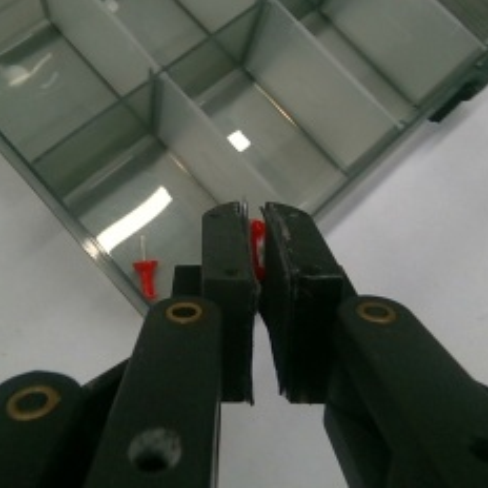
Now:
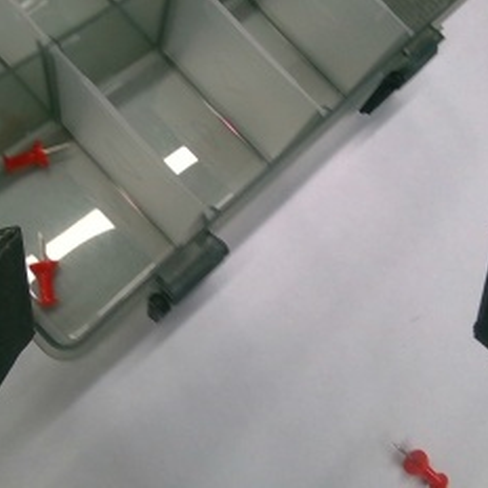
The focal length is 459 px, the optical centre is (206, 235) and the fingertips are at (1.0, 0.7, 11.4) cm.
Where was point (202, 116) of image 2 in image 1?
[280, 127]
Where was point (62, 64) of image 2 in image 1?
[169, 88]
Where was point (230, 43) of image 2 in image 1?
[313, 63]
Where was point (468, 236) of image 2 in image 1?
out of view
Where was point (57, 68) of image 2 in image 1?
[164, 92]
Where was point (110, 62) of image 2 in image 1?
[198, 80]
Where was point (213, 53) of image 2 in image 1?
[296, 72]
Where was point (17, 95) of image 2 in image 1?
[124, 116]
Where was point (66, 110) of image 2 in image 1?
[164, 126]
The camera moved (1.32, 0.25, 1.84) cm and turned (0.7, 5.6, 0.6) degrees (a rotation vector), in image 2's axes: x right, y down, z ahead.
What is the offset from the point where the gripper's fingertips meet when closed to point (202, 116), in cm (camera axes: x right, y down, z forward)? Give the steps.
Same point in image 1: (280, 127)
Lens distortion: small
Corrected for the turn = (280, 127) rotated by (-0.7, -5.6, -0.6) degrees = (233, 134)
Disparity in x = 233 − 202 = 31 px
Pixels from centre = 233 − 206 = 27 px
Depth = (focal length × move right − pixels from centre × move ahead) ÷ disparity = (459 × 1.32 − 27 × 1.84) ÷ 31 = (605.88 − 49.68) ÷ 31 = 556.2 ÷ 31 = 17.9 cm
Right of the camera = (x − centre x) × depth ÷ focal length = (202 − 206) × 17.9 ÷ 459 = -0.2 cm
Down from the camera = (y − centre y) × depth ÷ focal length = (116 − 235) × 17.9 ÷ 459 = -4.6 cm
From the fingertips = (right, down, depth) − fingertips = (-0.2, -4.6, 17.9) − (1.0, 0.7, 11.4) = (-1.2, -5.3, 6.5) cm
Would the fingertips close on that exact spot? no
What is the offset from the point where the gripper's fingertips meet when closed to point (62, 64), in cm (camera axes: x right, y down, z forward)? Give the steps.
Same point in image 1: (169, 88)
Lens distortion: small
Corrected for the turn = (169, 88) rotated by (-0.7, -5.6, -0.6) degrees = (122, 93)
Disparity in x = 122 − 62 = 60 px
Pixels from centre = 122 − 206 = -84 px
Depth = (focal length × move right − pixels from centre × move ahead) ÷ disparity = (459 × 1.32 − (-84) × 1.84) ÷ 60 = (605.88 − (-154.56)) ÷ 60 = 760.44 ÷ 60 = 12.7 cm
Right of the camera = (x − centre x) × depth ÷ focal length = (62 − 206) × 12.7 ÷ 459 = -4.0 cm
Down from the camera = (y − centre y) × depth ÷ focal length = (64 − 235) × 12.7 ÷ 459 = -4.7 cm
From the fingertips = (right, down, depth) − fingertips = (-4.0, -4.7, 12.7) − (1.0, 0.7, 11.4) = (-5.0, -5.4, 1.3) cm
Would the fingertips close on that exact spot? no
